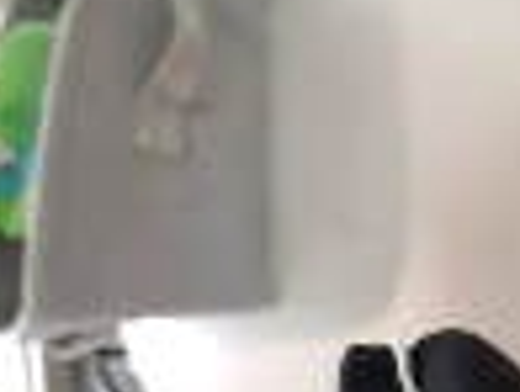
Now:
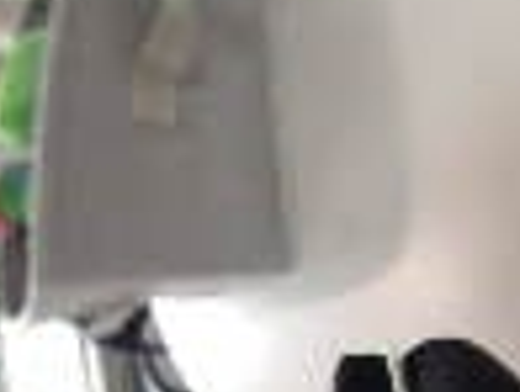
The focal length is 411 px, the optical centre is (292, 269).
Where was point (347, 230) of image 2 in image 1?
[339, 277]
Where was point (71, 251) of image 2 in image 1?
[69, 288]
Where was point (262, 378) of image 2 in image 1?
out of view
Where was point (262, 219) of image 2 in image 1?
[253, 256]
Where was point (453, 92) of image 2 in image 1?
[461, 162]
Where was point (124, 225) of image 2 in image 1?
[122, 259]
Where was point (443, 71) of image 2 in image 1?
[453, 139]
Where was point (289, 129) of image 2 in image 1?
[287, 167]
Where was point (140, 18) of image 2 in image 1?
[150, 34]
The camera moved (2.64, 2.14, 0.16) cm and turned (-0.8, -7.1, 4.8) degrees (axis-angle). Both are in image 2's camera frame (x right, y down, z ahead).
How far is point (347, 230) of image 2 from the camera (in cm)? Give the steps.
Match in image 1: (339, 277)
Lens distortion: small
With the camera's turn undone = (339, 277) rotated by (0.8, 7.1, -4.8) degrees = (392, 265)
Parallax in x = 392 - 347 = 45 px
Pixels from centre = 392 - 292 = 100 px
Depth = (focal length · move right - pixels from centre · move ahead) / parallax = (411 · 2.64 - 100 · 0.16) / 45 = (1085.04 - 16) / 45 = 1069.04 / 45 = 23.8 cm
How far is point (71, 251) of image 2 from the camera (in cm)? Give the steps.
Match in image 1: (69, 288)
Lens distortion: too large to triangulate
Depth ≈ 18.4 cm
